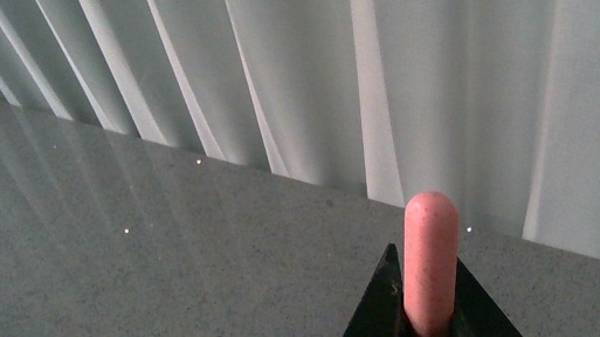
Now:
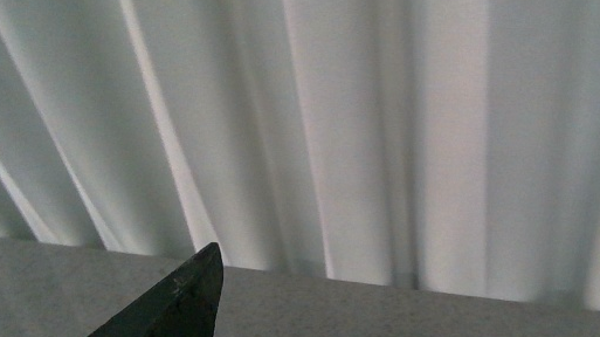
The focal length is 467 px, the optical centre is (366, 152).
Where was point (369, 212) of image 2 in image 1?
out of view
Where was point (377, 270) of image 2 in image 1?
[599, 237]
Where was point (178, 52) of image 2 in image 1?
out of view
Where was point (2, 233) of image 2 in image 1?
[177, 144]
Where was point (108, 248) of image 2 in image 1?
[275, 171]
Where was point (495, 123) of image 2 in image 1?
out of view
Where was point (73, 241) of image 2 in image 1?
[240, 159]
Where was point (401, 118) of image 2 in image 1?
out of view
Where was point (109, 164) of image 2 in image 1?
[290, 76]
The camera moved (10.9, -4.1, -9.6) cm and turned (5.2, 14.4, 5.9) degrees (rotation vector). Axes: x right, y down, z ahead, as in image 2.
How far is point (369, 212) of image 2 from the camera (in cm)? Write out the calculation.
Match in image 1: out of view, so can't triangulate
Depth: about 54.9 cm
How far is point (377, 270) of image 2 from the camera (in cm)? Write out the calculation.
Match in image 1: (599, 237)
Lens distortion: small
Corrected for the turn = (599, 237) rotated by (-5.2, -14.4, -5.9) degrees = (478, 255)
Shift in x = 478 - 377 = 101 px
Pixels from centre = 478 - 366 = 112 px
Depth = (focal length * move right - pixels from centre * move ahead) / shift = (467 * 10.9 - 112 * (-9.6)) / 101 = (5090.3 - (-1075.2)) / 101 = 6165.5 / 101 = 61.0 cm
